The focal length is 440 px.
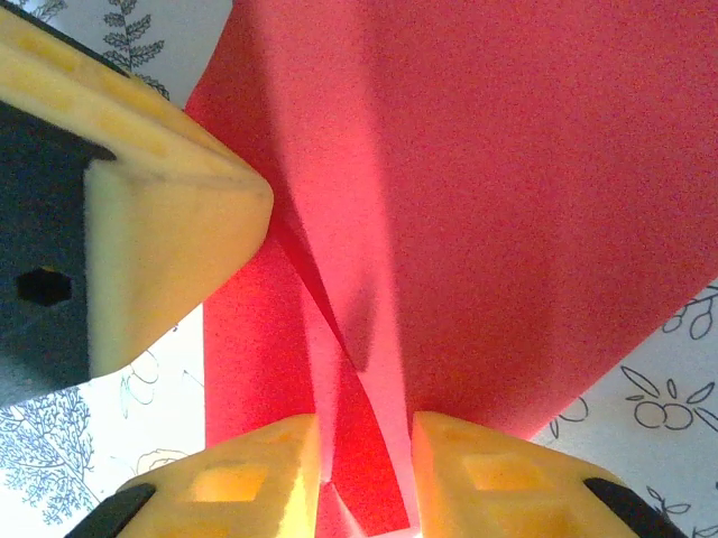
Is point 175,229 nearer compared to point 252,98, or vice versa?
point 175,229

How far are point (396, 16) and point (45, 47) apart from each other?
0.194 feet

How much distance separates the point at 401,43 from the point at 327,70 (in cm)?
1.5

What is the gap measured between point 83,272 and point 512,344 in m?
0.071

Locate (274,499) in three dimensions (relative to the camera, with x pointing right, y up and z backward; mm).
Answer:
(-12, -32, -60)

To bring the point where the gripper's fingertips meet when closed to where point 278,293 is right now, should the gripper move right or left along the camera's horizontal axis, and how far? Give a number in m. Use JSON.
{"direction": "left", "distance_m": 0.020}

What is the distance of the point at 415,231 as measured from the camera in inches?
3.35

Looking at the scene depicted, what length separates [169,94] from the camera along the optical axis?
0.321 ft

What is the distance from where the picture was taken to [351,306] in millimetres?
93

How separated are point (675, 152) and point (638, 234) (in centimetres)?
1.4

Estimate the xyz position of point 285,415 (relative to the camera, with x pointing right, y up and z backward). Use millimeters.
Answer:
(-18, -35, -105)

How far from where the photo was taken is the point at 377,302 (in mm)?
91

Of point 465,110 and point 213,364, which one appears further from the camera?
point 213,364

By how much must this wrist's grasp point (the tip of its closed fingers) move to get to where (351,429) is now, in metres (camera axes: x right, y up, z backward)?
(-0.004, -0.001, -0.006)

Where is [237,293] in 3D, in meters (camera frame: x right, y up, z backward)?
(-0.029, -0.006, -0.103)

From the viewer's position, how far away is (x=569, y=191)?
0.074 metres

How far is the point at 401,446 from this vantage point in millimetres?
96

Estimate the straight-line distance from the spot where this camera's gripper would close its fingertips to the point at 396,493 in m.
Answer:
0.018

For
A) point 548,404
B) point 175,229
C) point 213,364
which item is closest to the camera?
point 175,229

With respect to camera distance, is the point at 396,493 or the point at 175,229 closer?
the point at 175,229

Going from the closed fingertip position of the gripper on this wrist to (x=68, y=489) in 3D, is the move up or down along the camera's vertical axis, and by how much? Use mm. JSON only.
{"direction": "down", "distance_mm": 37}

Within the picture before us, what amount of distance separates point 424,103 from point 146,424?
0.370 feet

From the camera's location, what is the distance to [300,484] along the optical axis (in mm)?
70

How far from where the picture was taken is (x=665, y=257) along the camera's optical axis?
0.072 m

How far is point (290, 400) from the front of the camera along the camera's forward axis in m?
0.104

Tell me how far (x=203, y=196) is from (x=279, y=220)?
30 millimetres

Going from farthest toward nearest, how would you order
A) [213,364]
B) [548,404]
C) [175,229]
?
[213,364]
[548,404]
[175,229]
